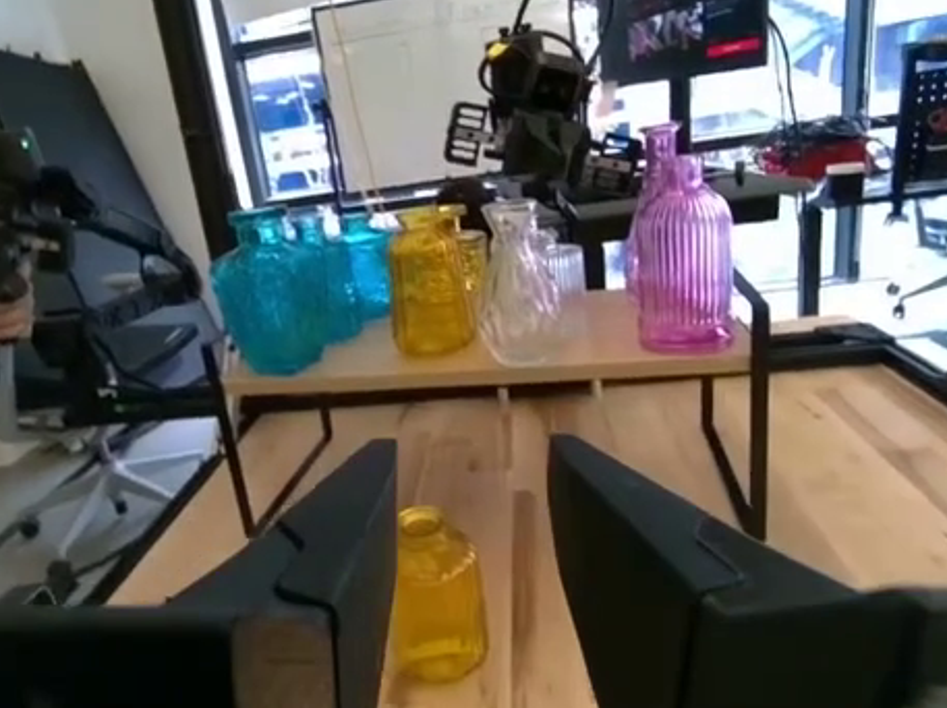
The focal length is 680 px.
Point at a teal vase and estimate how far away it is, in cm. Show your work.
Location: (262, 272)
Endpoints: (256, 210), (273, 372)
Size in the image = sqrt((273 - 256)^2 + (372 - 210)^2) = 163 px
True size: about 12.6 cm
Distance = focal length * true size / size in the image = 680 * 12.6 / 163 = 52.6 cm
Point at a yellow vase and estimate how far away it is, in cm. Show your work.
Location: (432, 303)
Endpoints: (428, 207), (434, 354)
Size in the image = sqrt((434 - 428)^2 + (354 - 207)^2) = 147 px
True size: about 11.3 cm
Distance = focal length * true size / size in the image = 680 * 11.3 / 147 = 52.3 cm
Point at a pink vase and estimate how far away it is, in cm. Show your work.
Location: (684, 255)
Endpoints: (684, 156), (684, 352)
Size in the image = 352 - 156 = 196 px
True size: about 13.2 cm
Distance = focal length * true size / size in the image = 680 * 13.2 / 196 = 45.8 cm
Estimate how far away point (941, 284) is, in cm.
310.1
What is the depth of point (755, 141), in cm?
321.5
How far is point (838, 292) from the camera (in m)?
3.308
